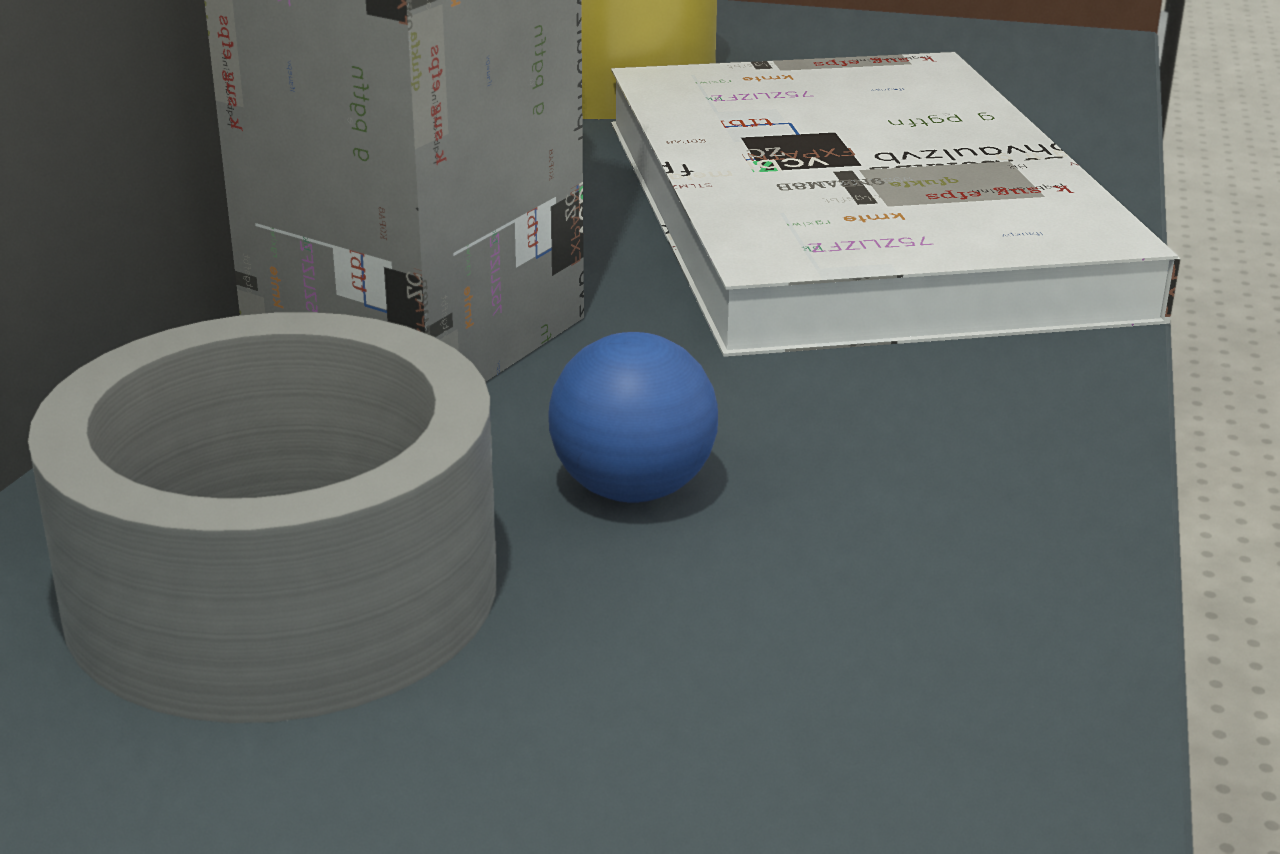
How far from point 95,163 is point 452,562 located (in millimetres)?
165

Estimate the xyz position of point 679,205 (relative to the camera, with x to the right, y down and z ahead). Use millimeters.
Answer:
(13, -73, 581)

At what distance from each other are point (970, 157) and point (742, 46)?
21.1 cm

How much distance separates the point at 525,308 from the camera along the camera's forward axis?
20.27 inches

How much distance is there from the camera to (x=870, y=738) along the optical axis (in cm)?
37.1

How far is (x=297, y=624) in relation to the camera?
0.36m

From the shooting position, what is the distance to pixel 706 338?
53.5cm

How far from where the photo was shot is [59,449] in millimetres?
377

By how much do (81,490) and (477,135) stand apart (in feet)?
0.52

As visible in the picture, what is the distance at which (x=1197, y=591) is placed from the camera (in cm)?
179.6

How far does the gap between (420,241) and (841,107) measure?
0.24 metres

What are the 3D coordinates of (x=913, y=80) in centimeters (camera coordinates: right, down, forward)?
(10.5, -13.3, 67.9)

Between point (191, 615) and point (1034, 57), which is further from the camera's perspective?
point (1034, 57)

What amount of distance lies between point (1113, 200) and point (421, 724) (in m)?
0.31

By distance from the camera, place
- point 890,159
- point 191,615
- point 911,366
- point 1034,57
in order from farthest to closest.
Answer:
point 1034,57 > point 890,159 > point 911,366 > point 191,615

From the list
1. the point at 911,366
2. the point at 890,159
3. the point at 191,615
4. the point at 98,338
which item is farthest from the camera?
the point at 890,159

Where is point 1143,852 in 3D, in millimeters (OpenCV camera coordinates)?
(97, 82, 341)

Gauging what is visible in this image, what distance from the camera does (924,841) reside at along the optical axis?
0.34 m

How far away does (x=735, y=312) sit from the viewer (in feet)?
1.71

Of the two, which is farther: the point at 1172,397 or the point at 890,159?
the point at 890,159

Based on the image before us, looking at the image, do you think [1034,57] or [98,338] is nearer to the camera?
[98,338]

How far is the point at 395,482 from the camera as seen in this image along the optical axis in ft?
1.20

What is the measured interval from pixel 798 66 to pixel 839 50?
0.10m
